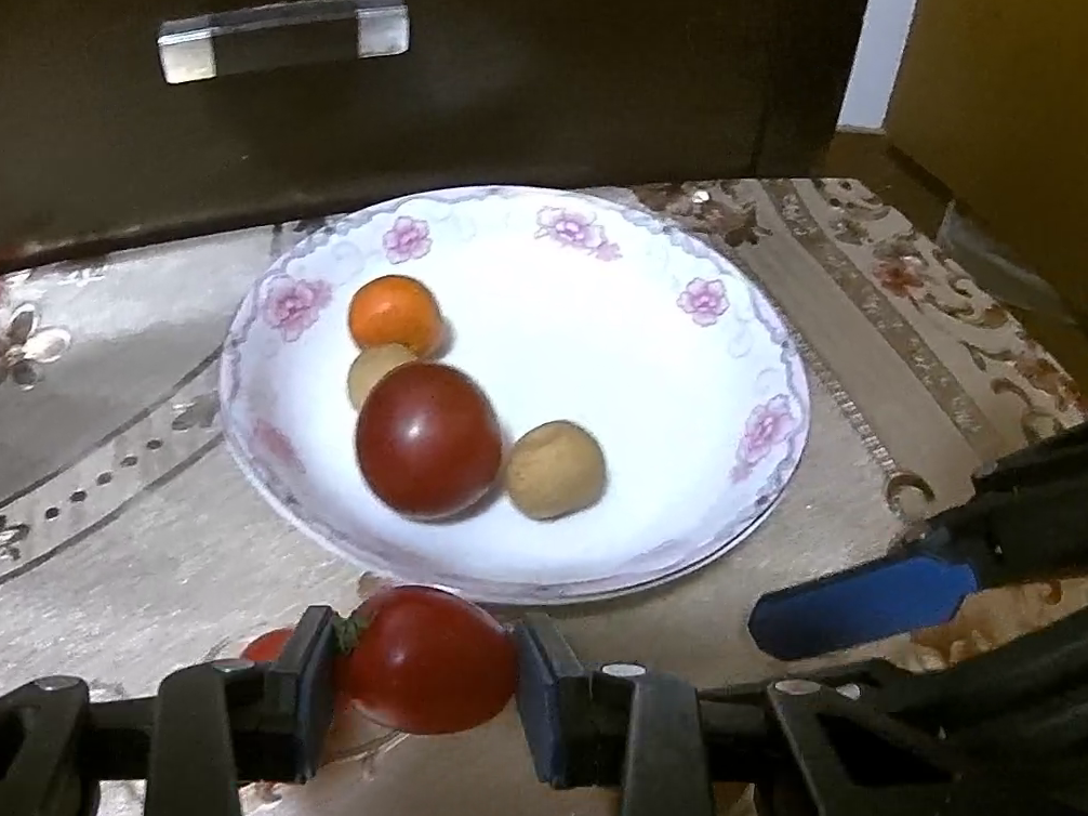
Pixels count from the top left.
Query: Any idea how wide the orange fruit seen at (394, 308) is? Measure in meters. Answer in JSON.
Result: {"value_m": 0.031}
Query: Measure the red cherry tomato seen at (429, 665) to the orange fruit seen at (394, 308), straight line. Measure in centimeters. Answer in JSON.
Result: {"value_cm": 14.3}
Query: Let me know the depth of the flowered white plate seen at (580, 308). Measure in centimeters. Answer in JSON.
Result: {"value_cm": 28.6}
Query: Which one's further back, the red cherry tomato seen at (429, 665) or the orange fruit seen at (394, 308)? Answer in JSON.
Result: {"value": "orange fruit"}
